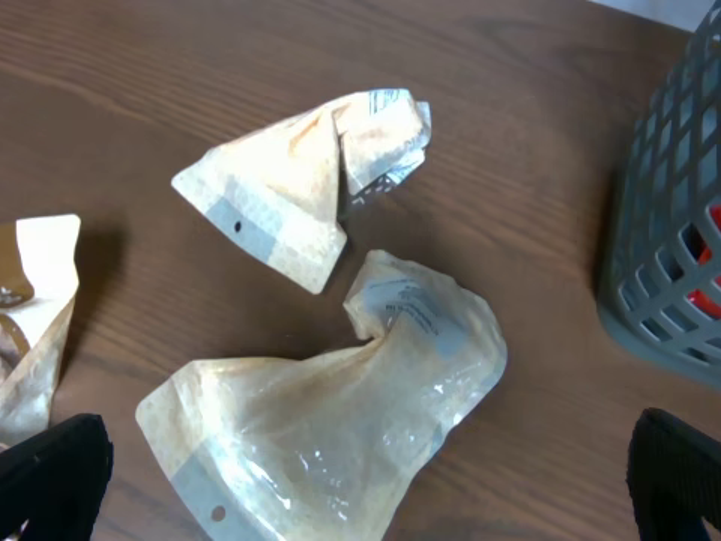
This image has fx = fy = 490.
If you measured straight from the point at (618,386) to the cream packet located at (307,188) with a ruler, what would you get? I need it in centimeters. Answer: 25.2 cm
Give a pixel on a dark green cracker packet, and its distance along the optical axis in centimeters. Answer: not in this picture
